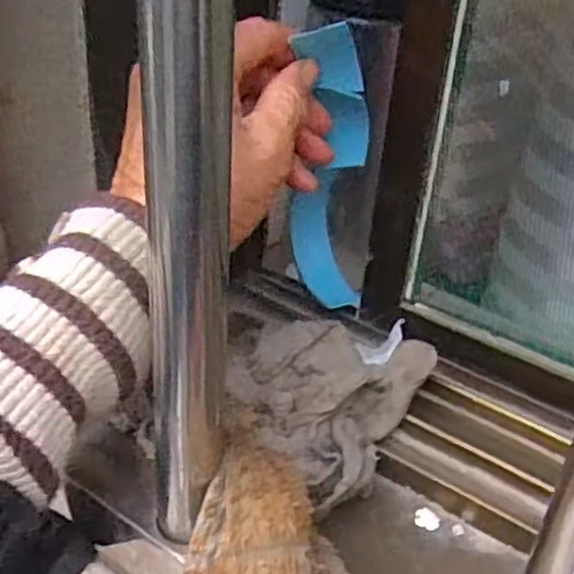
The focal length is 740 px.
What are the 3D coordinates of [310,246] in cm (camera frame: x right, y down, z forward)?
(1.2, -2.1, 38.5)

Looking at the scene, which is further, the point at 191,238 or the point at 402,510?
the point at 402,510

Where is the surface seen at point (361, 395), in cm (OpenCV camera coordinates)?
(3.3, 4.8, 32.1)

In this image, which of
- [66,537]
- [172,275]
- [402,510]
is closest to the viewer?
[172,275]

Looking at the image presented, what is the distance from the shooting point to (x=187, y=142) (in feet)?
0.596

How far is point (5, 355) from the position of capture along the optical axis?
0.709 ft

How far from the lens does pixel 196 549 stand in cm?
22.8

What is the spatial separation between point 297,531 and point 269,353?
0.337 feet

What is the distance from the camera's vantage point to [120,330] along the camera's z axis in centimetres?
23.5

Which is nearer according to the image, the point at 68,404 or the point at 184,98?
the point at 184,98

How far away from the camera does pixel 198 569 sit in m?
0.224

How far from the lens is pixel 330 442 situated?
0.993ft

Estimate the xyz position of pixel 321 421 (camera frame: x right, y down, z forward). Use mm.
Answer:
(14, 56, 307)

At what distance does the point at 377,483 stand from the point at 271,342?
0.248 feet

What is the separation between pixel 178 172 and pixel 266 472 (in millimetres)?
109

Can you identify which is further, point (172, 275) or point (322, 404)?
point (322, 404)

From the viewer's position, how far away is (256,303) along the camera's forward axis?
39.3 cm

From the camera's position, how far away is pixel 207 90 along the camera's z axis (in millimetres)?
177

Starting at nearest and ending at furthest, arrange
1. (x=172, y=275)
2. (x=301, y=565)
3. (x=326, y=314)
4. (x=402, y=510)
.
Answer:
1. (x=172, y=275)
2. (x=301, y=565)
3. (x=402, y=510)
4. (x=326, y=314)

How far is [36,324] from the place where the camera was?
224mm

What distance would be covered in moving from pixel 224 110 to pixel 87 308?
8.2 centimetres

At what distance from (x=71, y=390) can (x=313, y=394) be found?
0.112 m
